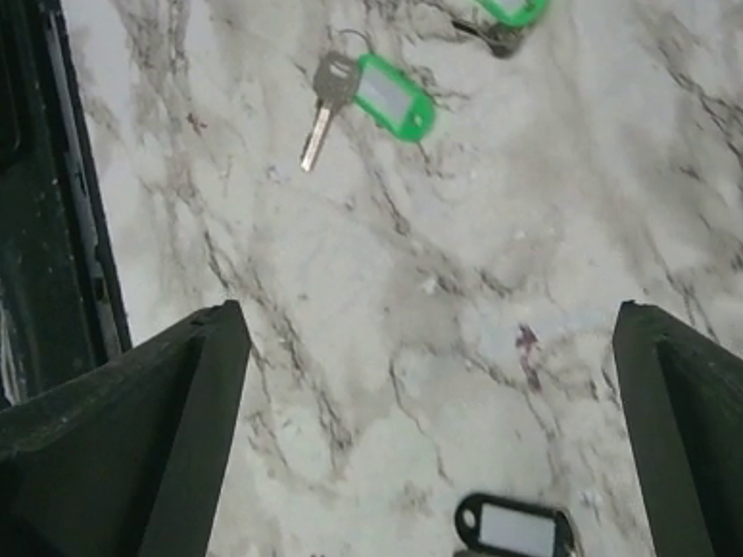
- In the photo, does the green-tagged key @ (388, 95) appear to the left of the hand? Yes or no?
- yes
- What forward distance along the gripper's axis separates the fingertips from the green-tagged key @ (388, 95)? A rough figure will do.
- 0.17 m.
